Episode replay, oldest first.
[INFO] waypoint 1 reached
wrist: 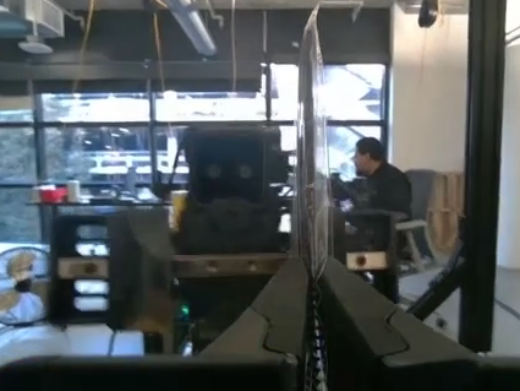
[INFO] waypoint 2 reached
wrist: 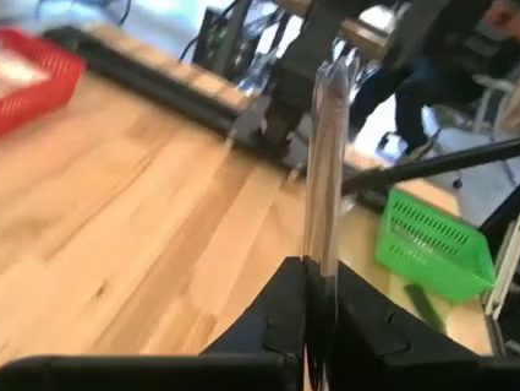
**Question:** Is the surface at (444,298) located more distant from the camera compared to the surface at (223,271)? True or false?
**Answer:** true

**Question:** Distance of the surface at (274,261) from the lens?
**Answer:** about 0.45 m

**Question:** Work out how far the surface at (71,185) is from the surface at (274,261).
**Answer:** about 0.23 m

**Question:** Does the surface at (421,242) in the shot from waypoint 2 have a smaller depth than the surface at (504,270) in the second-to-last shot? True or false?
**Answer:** true

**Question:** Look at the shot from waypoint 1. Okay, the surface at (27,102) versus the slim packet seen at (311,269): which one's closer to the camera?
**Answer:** the slim packet seen at (311,269)

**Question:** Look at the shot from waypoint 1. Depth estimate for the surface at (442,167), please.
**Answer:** about 4.01 m

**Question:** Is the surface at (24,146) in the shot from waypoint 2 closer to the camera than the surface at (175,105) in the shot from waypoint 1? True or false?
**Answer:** true

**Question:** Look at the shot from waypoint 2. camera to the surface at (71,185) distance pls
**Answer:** about 0.43 m

